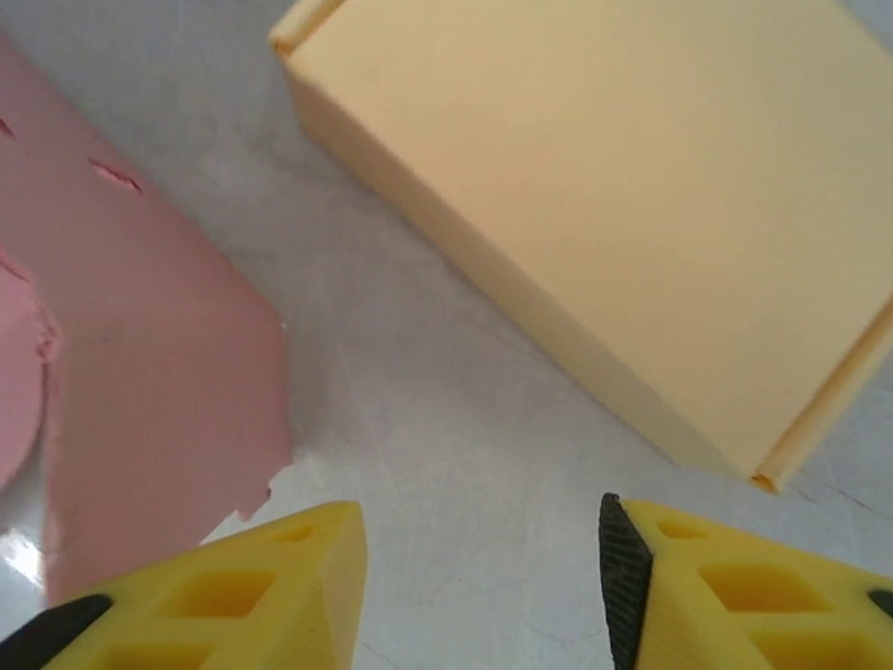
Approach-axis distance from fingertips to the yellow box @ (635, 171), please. ~0.066 metres.
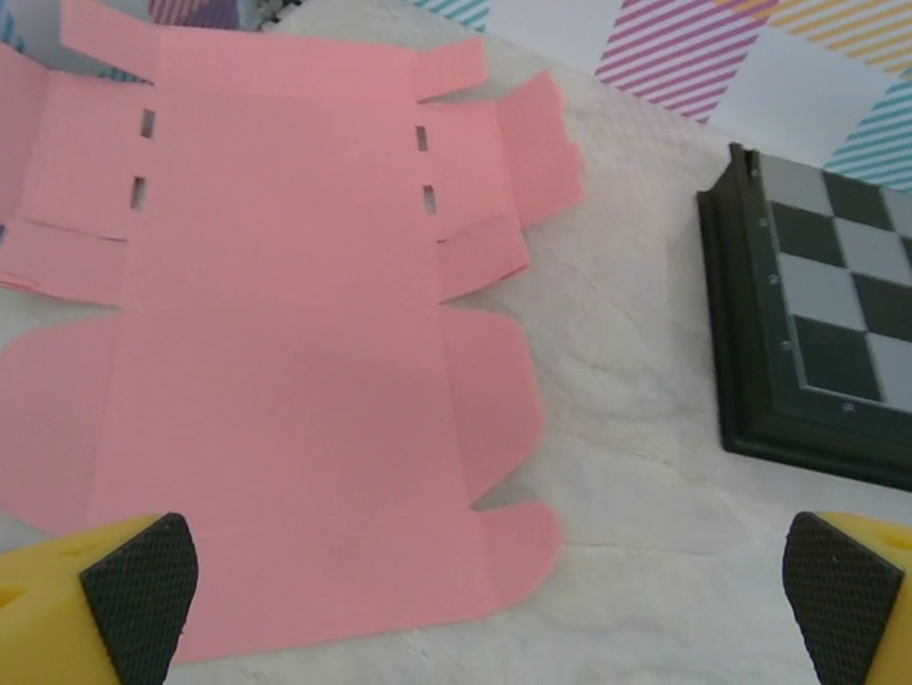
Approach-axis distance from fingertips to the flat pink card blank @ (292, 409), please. ~0.141 metres.
